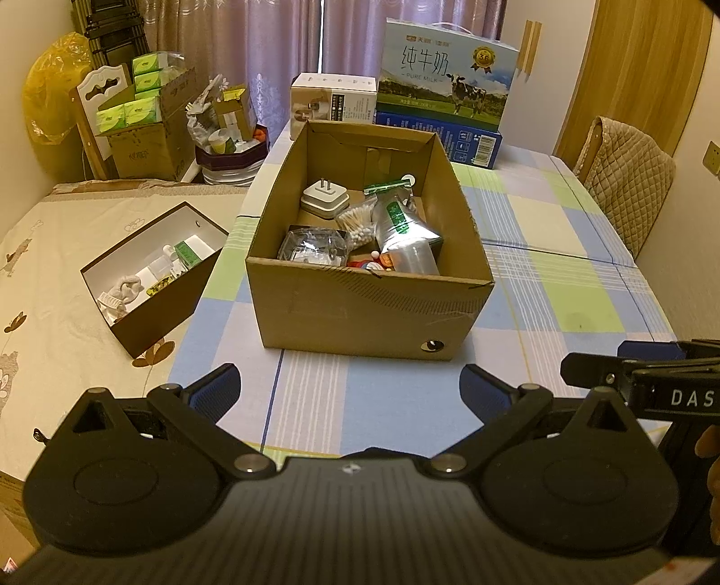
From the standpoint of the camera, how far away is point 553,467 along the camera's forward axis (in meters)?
0.051

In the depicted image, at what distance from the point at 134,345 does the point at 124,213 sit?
60.7 cm

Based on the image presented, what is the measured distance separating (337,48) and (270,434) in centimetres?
167.1

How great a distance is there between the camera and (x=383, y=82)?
1.943 feet

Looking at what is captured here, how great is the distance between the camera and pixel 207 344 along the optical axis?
0.355 metres

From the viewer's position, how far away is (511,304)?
43.4cm

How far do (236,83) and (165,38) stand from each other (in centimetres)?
55.1

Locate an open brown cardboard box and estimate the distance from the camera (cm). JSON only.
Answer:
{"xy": [369, 310], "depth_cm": 30.0}

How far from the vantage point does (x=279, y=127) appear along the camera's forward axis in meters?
1.680

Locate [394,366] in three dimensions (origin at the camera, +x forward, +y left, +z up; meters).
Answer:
(0.357, -0.048, -0.089)

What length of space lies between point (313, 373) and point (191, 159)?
49.99 inches

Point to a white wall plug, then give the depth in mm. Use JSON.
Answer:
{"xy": [324, 196], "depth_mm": 510}

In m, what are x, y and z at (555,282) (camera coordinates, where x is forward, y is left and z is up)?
(0.473, -0.332, 0.003)

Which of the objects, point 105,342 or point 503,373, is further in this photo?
point 105,342

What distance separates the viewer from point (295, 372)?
34.3 cm

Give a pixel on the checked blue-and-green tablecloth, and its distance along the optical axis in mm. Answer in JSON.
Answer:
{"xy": [562, 288], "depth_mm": 464}

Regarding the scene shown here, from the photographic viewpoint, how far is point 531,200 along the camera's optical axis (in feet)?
2.089

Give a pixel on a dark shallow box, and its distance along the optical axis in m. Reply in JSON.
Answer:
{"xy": [152, 274], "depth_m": 0.765}

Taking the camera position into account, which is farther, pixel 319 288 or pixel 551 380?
pixel 551 380

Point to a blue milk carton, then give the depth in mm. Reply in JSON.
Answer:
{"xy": [443, 74], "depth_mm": 561}

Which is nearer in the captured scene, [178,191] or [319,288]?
[319,288]

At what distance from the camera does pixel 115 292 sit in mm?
678
